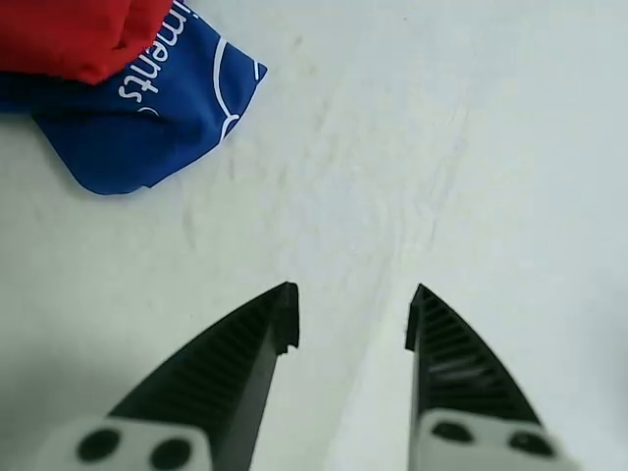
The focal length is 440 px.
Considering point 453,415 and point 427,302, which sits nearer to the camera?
point 453,415

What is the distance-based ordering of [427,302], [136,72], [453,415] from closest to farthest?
[453,415]
[427,302]
[136,72]

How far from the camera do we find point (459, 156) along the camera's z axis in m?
0.31

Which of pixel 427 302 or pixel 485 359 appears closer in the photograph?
pixel 485 359

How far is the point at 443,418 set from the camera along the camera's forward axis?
0.261ft

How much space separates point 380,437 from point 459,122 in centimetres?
22.0

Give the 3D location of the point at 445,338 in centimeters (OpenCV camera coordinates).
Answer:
(2.9, 2.5, 10.7)

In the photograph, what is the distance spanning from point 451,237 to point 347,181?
83 millimetres

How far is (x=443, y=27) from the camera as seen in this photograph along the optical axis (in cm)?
31.5

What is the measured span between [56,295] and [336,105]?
0.684 feet

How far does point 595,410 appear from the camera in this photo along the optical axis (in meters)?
0.32

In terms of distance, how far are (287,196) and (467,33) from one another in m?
0.18

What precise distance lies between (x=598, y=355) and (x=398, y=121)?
0.726ft

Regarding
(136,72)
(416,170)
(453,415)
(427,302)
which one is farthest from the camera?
(416,170)

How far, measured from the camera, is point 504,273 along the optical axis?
1.023ft

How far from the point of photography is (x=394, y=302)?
0.30 meters

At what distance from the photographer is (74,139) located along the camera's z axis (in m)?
0.26

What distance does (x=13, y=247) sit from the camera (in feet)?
0.84

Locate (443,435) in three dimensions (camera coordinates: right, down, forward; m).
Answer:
(0.020, 0.034, 0.075)

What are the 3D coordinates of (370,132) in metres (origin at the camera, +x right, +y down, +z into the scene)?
(0.031, -0.070, 0.300)

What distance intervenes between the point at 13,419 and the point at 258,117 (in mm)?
230

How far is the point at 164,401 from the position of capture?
0.281 feet

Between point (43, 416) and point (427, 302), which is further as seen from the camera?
point (43, 416)
